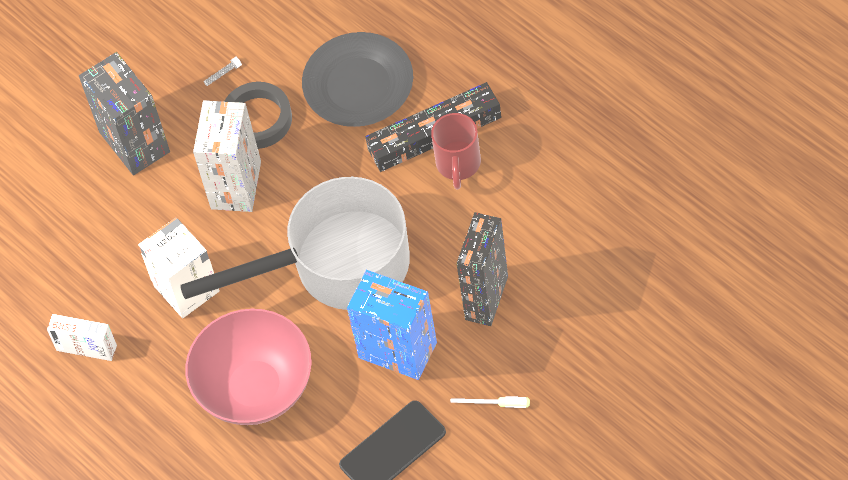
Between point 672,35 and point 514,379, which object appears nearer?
point 514,379

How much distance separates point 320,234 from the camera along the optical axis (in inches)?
153.57

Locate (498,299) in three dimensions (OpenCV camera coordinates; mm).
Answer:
(107, 85, 3813)

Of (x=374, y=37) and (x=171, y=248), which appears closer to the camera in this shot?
(x=171, y=248)

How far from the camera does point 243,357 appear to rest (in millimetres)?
3810

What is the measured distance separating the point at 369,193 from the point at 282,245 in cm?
15.4

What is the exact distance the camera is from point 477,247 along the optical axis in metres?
3.675

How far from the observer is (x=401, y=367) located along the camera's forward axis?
3762 millimetres

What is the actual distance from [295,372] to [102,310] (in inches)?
12.32

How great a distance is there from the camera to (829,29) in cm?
400.4

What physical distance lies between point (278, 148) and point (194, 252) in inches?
11.36

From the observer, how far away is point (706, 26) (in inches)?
158.48

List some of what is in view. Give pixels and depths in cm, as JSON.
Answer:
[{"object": "pot", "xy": [332, 242], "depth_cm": 389.2}, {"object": "bowl", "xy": [248, 366], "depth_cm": 380.4}]

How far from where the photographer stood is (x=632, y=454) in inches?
145.32

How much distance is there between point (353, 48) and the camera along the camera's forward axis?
4048 millimetres

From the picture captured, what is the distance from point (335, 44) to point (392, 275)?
1.424ft

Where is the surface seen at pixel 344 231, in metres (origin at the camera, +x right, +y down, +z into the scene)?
(-0.117, -0.012, 3.900)
